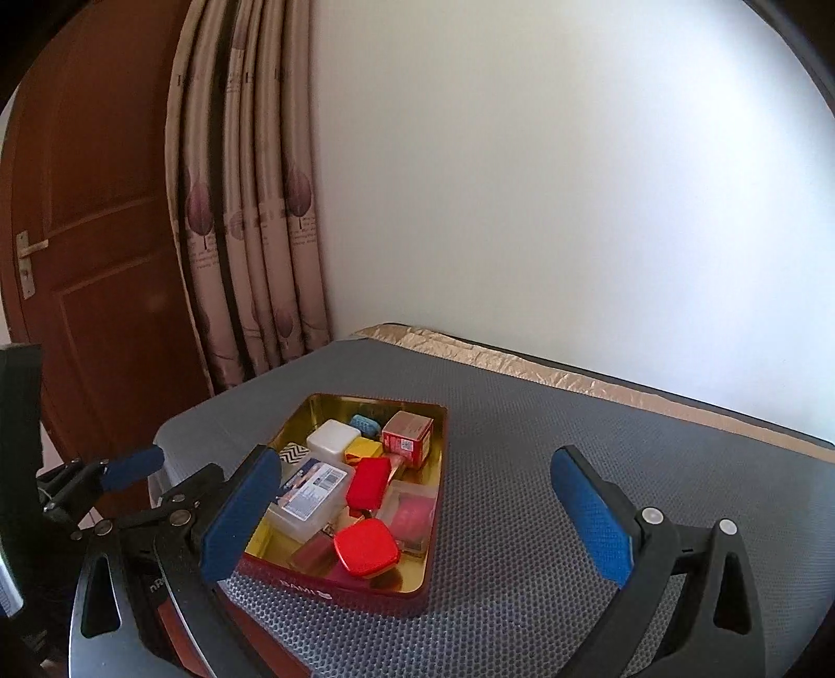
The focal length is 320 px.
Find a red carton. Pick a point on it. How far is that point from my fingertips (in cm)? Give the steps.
Where the fingertips would meet: pixel (417, 446), depth: about 12.9 cm
Red carton: pixel (407, 434), depth: about 34.8 cm
Forward = object depth - fingertip depth = 34.8 - 12.9 = 21.9 cm
Right of the fingertips: about -1.0 cm
Down from the fingertips: about 4.8 cm
Total distance = sqrt(forward^2 + right^2 + down^2) = sqrt(21.9^2 + (-1.0)^2 + 4.8^2) = 22.4 cm
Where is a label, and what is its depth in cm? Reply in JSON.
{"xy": [317, 479], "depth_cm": 29.0}
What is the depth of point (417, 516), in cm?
27.3
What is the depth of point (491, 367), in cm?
57.7
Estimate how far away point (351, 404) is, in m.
0.404
